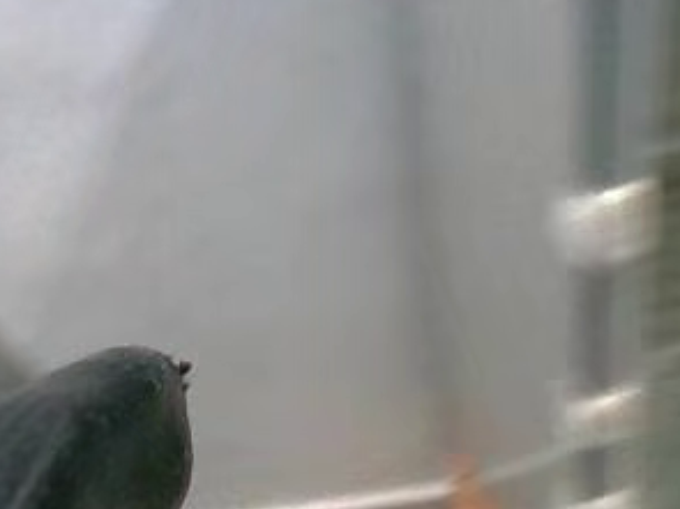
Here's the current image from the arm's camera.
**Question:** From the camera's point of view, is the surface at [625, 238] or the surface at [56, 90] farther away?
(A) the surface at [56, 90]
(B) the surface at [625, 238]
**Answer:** A

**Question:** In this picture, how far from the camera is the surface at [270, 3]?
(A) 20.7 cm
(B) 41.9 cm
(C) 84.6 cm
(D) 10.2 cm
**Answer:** C

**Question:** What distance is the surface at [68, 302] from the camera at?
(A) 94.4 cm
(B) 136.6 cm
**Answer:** A

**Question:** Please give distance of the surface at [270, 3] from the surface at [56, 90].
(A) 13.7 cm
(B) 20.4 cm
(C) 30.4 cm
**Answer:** B

